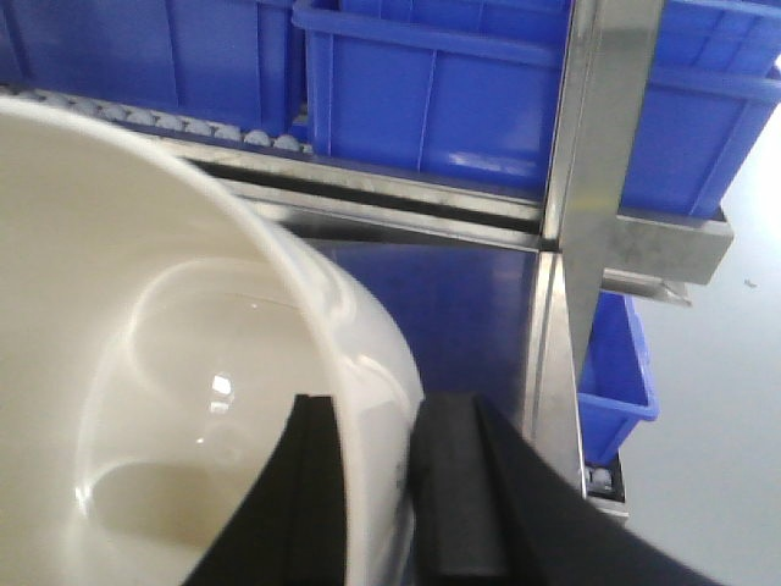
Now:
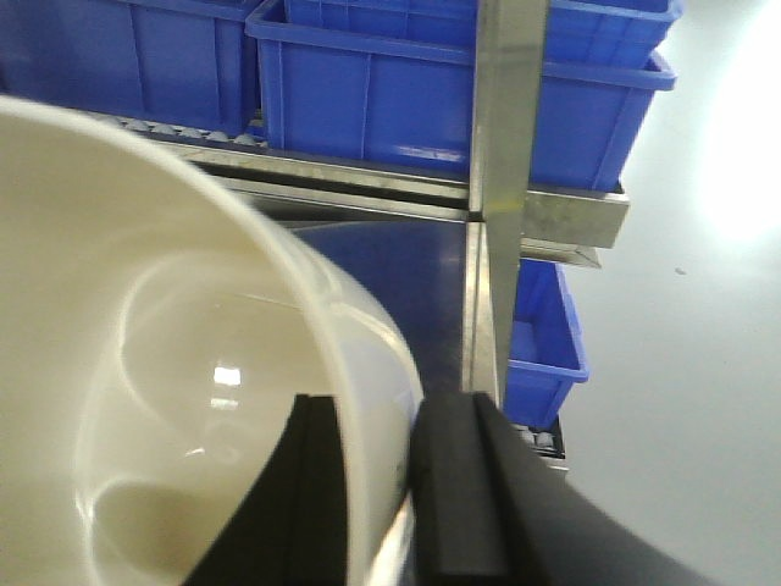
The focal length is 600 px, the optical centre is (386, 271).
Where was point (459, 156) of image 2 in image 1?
[533, 172]
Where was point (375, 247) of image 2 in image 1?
[430, 277]
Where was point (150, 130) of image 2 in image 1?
[184, 127]
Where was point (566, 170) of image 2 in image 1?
[660, 192]
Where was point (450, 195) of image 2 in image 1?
[520, 216]
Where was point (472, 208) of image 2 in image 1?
[547, 234]
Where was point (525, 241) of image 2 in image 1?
[605, 270]
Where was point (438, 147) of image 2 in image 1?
[509, 160]
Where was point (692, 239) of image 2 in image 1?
[765, 253]
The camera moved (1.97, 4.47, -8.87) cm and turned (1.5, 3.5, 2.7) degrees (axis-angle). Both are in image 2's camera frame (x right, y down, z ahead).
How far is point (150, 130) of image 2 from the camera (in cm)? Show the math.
Same point in image 1: (184, 127)
Lens distortion: small
Without the rotation = (184, 127) rotated by (-1.5, -3.5, -2.7) degrees = (137, 151)
Disparity in y = 151 - 130 = 21 px
Pixels from centre = 151 - 271 = -120 px
Depth = (focal length * move down - pixels from centre * move ahead) / disparity = (600 * 4.47 - (-120) * (-8.87)) / 21 = (2682 - 1064.4) / 21 = 1617.6 / 21 = 77.0 cm
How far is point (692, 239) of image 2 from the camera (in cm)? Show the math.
Same point in image 1: (765, 253)
Lens distortion: small
Without the rotation = (765, 253) rotated by (-1.5, -3.5, -2.7) degrees = (714, 253)
Disparity in x = 714 - 692 = 22 px
Pixels from centre = 714 - 386 = 328 px
Depth = (focal length * move right - pixels from centre * move ahead) / disparity = (600 * 1.97 - 328 * (-8.87)) / 22 = (1182 - (-2909.36)) / 22 = 4091.36 / 22 = 186.0 cm
